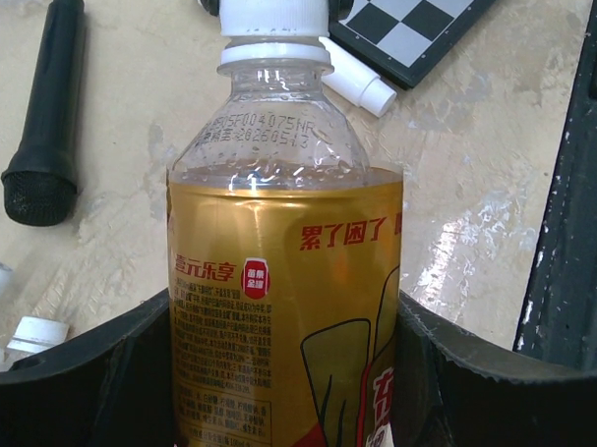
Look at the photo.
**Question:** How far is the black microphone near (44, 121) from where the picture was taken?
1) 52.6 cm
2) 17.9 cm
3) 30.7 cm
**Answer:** 3) 30.7 cm

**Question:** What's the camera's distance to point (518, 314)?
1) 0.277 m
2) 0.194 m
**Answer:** 1) 0.277 m

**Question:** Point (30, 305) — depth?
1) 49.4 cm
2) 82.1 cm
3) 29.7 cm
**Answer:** 3) 29.7 cm

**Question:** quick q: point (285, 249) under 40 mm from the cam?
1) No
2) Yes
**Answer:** 1) No

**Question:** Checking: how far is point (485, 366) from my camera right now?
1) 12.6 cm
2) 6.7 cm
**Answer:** 2) 6.7 cm

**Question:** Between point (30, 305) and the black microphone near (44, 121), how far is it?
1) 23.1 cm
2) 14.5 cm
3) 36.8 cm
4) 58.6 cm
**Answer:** 2) 14.5 cm

